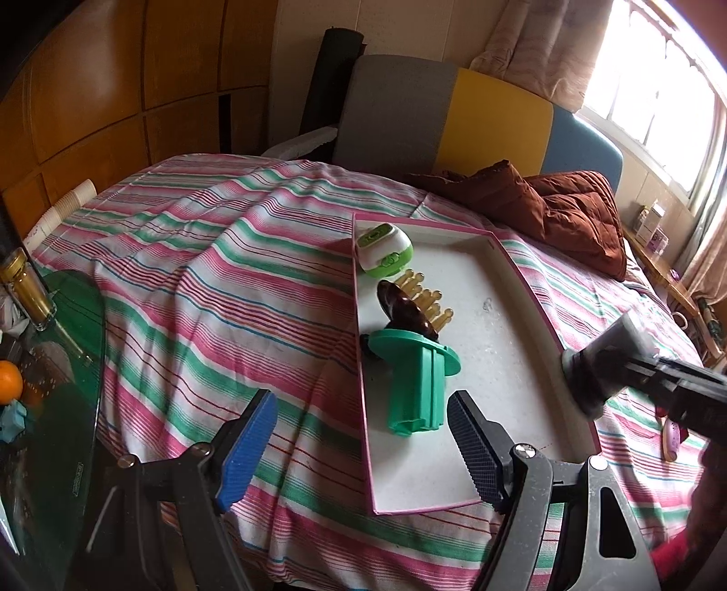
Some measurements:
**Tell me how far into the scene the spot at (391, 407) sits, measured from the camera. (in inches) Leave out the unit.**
6.8

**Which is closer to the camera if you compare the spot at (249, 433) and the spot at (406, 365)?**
spot at (249, 433)

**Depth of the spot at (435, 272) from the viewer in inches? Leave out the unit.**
11.6

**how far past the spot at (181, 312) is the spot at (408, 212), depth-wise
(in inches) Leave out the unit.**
7.3

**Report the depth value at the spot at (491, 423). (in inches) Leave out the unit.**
3.4

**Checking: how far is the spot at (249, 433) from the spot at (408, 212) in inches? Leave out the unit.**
15.0

